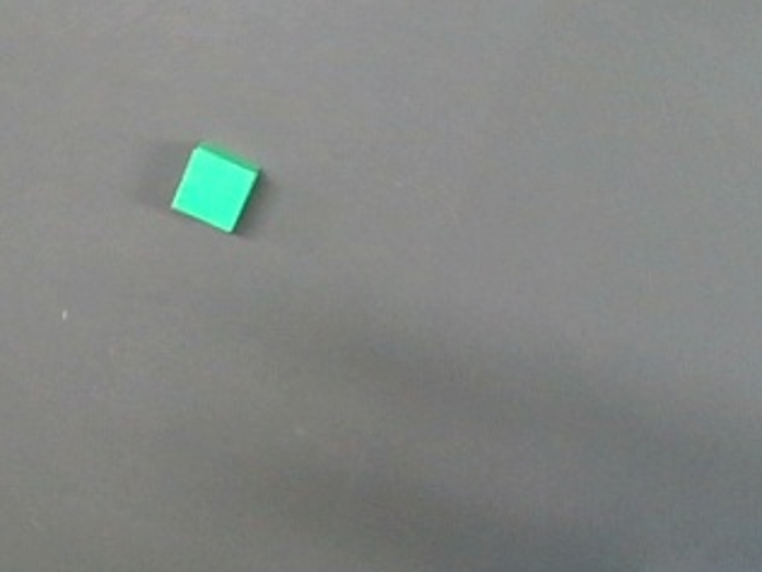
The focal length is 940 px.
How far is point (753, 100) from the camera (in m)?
0.499
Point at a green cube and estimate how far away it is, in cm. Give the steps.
Position in the image: (215, 184)
Edge pixels: (201, 221), (230, 155)
Span in pixels = sqrt((230 - 201)^2 + (221 - 155)^2) = 72 px
Physical span ≈ 3.9 cm
Distance = focal length * physical span / span in pixels = 940 * 3.9 / 72 = 50.9 cm
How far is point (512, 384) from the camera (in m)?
0.560
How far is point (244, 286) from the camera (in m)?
0.551
